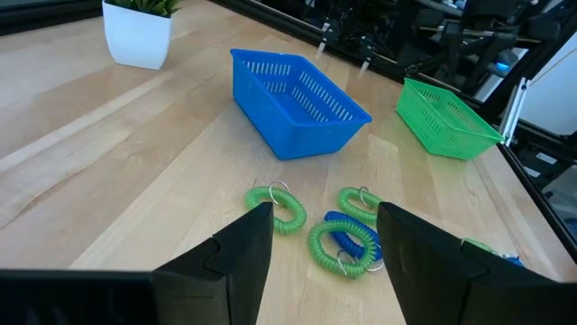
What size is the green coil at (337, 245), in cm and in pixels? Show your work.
Physical span ≈ 5.9 cm
Endpoints: (309, 234), (373, 259)
Span in the image = √((373 - 309)² + (259 - 234)²) = 69 px
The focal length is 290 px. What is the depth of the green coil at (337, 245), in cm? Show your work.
Depth = focal length · physical span / span in the image = 290 · 5.9 / 69 = 24.8 cm
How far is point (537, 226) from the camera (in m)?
0.408
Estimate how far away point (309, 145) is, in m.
0.321
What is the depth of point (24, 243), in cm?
17.9
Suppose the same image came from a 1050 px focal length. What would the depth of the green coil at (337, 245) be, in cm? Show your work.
Depth = focal length · physical span / span in the image = 1050 · 5.9 / 69 = 89.8 cm
